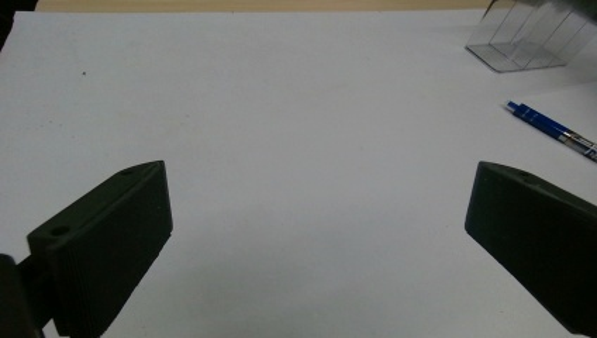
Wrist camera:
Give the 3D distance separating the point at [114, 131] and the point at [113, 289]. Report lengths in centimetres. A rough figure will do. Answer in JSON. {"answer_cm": 18}
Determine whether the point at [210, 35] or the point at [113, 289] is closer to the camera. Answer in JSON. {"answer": "point at [113, 289]"}
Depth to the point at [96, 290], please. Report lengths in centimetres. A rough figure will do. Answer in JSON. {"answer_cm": 6}
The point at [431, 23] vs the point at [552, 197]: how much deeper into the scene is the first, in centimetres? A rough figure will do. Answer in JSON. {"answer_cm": 35}
